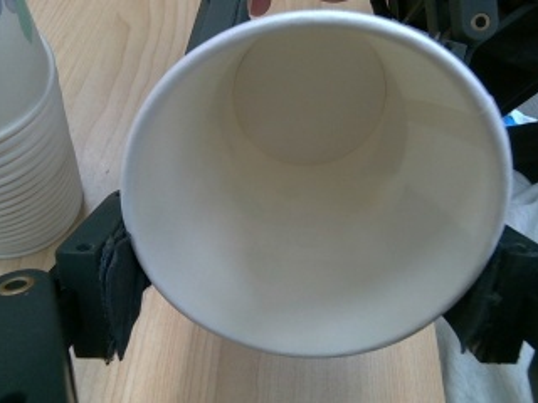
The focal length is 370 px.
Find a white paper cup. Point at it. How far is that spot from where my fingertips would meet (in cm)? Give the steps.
Where the fingertips would meet: at (274, 208), depth ≈ 11.2 cm
White paper cup: at (315, 187), depth ≈ 12.6 cm
Forward = object depth - fingertip depth = 12.6 - 11.2 = 1.4 cm
Right of the fingertips ≈ 1.5 cm
Down from the fingertips ≈ -0.7 cm
Straight-line distance = √(forward² + right² + down²) = √(1.4² + 1.5² + (-0.7)²) = 2.2 cm
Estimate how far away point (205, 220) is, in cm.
9.9
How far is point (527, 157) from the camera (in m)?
0.33
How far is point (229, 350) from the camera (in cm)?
19.4
